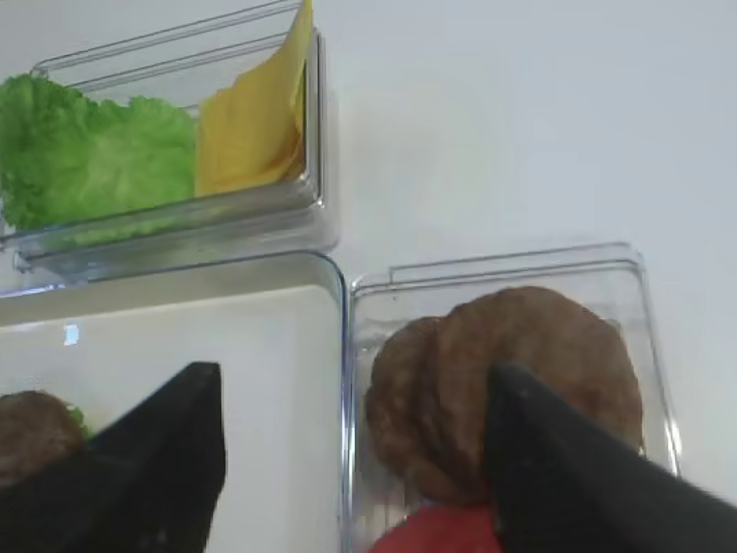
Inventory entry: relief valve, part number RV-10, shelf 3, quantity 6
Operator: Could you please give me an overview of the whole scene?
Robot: Burger ingredients are laid out in clear containers on a pale surface, seen from above. There is green lettuce with yellow cheese in one container and brown patties with something red in another, while a light tray at the left holds another brown patty. Two dark, blurry gripper fingers reach in from the bottom edge.
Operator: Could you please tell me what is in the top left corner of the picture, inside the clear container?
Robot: It is ruffled green lettuce.
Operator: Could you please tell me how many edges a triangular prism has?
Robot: Nine edges
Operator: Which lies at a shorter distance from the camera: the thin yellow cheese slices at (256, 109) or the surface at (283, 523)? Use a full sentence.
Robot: The nearer to the camera, of the thin yellow cheese slices at (256, 109) and the surface at (283, 523), is the surface at (283, 523).
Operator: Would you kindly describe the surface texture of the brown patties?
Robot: Rough and slightly bumpy
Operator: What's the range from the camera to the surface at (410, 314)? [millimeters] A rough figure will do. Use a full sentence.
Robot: Relative to the camera, the surface at (410, 314) sits at a depth of 364 millimetres.
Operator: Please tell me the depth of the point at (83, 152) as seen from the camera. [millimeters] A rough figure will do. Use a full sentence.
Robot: The camera is separated from the point at (83, 152) by 428 millimetres.
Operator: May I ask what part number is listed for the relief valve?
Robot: RV-10
